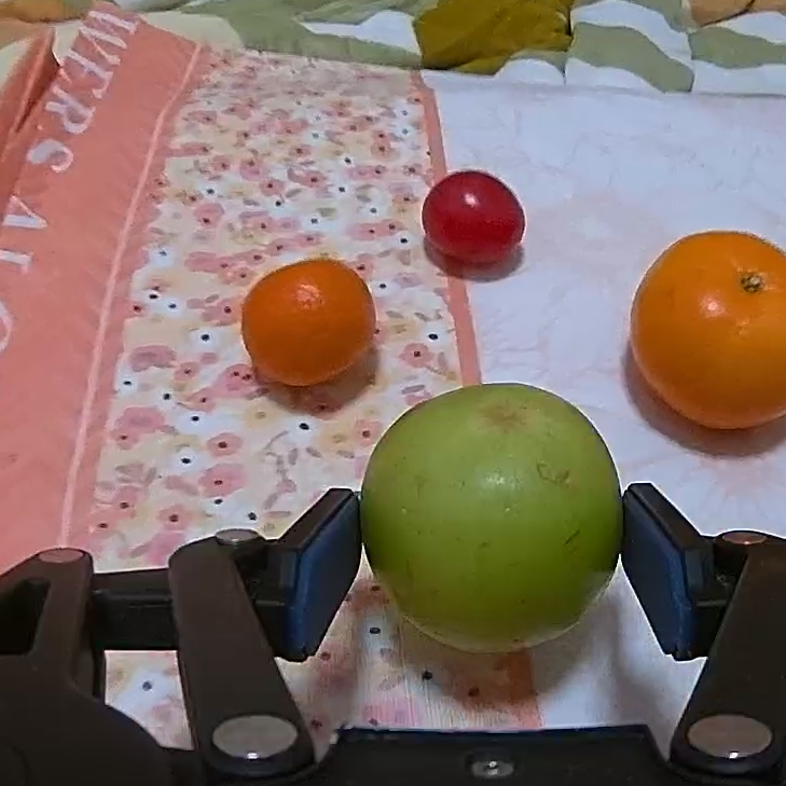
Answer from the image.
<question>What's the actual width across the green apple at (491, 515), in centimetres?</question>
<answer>4.8cm</answer>
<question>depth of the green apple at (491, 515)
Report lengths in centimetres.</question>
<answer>13.1cm</answer>
